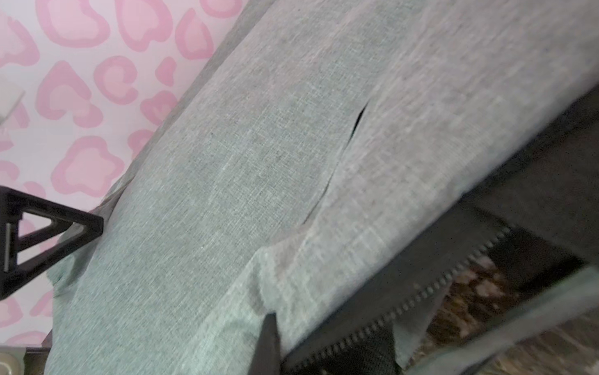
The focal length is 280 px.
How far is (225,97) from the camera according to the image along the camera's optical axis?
0.222 metres

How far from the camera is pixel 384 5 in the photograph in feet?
0.494

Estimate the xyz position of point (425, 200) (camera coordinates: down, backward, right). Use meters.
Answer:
(0.003, -0.075, 0.032)

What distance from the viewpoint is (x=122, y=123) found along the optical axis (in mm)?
380

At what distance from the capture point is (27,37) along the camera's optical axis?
0.283 meters

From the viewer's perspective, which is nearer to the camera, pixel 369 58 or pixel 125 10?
pixel 369 58

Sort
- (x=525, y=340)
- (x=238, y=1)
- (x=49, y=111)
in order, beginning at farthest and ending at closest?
(x=238, y=1) > (x=49, y=111) > (x=525, y=340)

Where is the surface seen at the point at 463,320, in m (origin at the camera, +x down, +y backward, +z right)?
(0.064, -0.154, 0.085)

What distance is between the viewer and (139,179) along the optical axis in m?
0.247

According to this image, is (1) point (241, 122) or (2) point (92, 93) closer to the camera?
(1) point (241, 122)

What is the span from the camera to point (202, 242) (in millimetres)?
158

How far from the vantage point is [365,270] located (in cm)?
7.8

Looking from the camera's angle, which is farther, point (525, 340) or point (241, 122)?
point (241, 122)

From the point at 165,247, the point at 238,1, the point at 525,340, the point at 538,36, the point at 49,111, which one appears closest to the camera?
the point at 538,36

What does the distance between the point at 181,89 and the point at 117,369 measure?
0.360 m

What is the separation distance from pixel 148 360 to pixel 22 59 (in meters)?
0.358

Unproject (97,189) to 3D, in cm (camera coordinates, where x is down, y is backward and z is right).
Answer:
(0.3, -39.5, -30.7)

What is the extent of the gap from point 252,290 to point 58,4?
1.298 feet

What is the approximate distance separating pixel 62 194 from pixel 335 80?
426 mm

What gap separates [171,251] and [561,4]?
0.194m

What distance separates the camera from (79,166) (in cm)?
36.9

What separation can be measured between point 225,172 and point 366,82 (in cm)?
9.7

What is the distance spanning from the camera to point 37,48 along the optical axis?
0.292m
